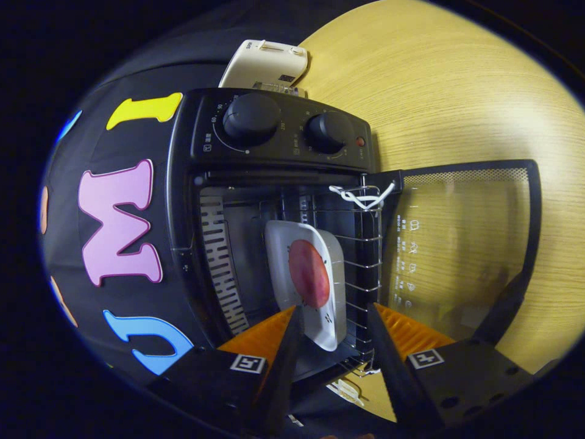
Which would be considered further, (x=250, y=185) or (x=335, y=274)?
(x=335, y=274)

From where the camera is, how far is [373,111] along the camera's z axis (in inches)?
7.17

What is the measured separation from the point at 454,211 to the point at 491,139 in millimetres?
82

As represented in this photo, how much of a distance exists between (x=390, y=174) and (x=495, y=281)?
14.2cm

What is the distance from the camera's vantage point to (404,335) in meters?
0.080

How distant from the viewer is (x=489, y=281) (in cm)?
9.6

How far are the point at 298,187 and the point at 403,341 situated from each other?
140mm

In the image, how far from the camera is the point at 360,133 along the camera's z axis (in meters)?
0.155

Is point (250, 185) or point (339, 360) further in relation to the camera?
point (339, 360)

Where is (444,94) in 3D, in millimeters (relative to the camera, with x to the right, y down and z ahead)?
(127, -137, 105)

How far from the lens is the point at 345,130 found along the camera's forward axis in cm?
13.5

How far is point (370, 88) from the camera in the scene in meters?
0.175

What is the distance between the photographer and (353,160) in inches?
6.00

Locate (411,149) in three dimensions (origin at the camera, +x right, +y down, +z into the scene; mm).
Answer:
(108, -79, 155)

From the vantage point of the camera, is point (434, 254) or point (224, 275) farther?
point (224, 275)

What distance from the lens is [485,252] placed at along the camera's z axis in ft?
0.334

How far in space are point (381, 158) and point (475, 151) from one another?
0.328 feet
